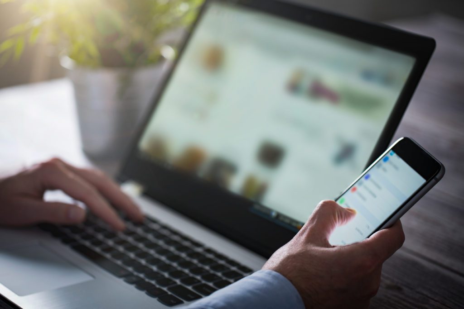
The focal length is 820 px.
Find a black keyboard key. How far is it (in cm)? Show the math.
Location: (101, 261)
Edges: (73, 246), (128, 275)
Apparent span = √((128 − 73)² + (275 − 246)²) = 62 px
Physical span ≈ 6.2 cm
Distance = focal length × physical span / apparent span = 820 × 6.2 / 62 = 82.0 cm
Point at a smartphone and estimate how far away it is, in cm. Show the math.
Location: (387, 190)
Edges: (331, 244), (427, 152)
Apparent span = √((427 − 331)² + (244 − 152)²) = 133 px
Physical span ≈ 12.1 cm
Distance = focal length × physical span / apparent span = 820 × 12.1 / 133 = 74.6 cm
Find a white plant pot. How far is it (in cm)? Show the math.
Location: (111, 104)
Edges: (89, 155), (128, 68)
Apparent span = √((128 − 89)² + (155 − 68)²) = 95 px
Physical span ≈ 12.1 cm
Distance = focal length × physical span / apparent span = 820 × 12.1 / 95 = 104.4 cm
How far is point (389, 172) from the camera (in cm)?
75.6
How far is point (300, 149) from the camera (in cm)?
86.5
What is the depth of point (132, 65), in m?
1.04
